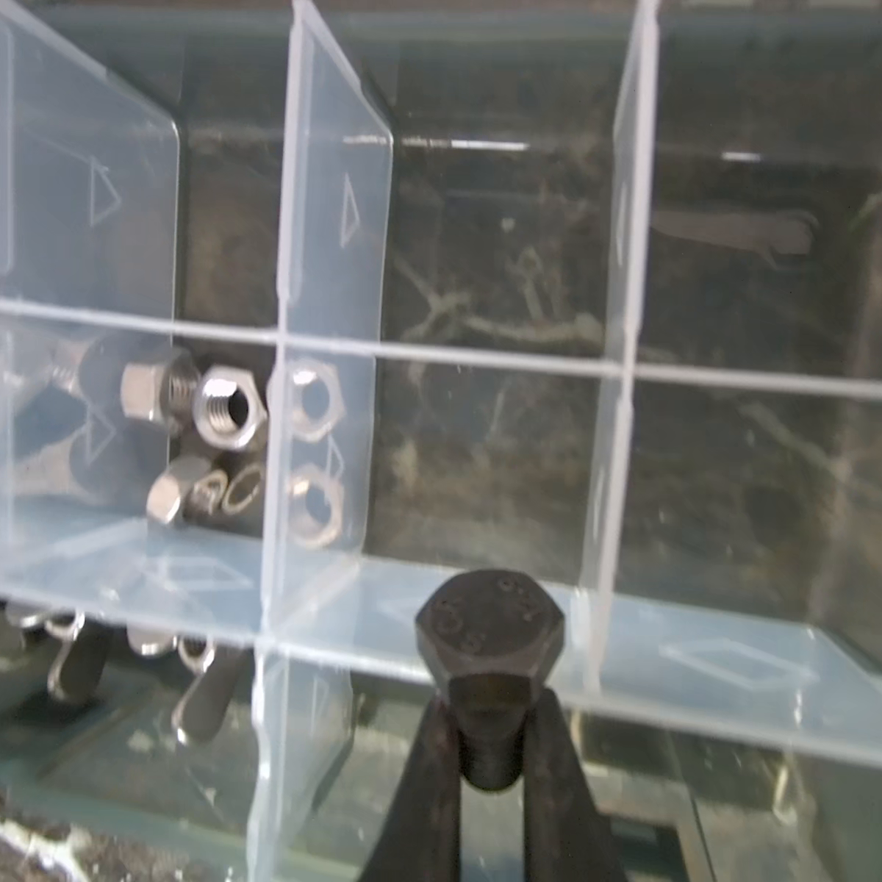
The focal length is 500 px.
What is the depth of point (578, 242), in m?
0.149
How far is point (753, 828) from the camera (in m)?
0.153
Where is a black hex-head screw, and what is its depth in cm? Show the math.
Location: (491, 619)
Opposite edges: (441, 695), (559, 654)
Size in the image = √((559 − 441)² + (695 − 654)²) = 125 px
Actual size ≈ 2.0 cm
Distance from the camera = focal length × actual size ÷ size in the image = 500 × 2.0 ÷ 125 = 8.0 cm
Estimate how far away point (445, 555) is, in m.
0.163
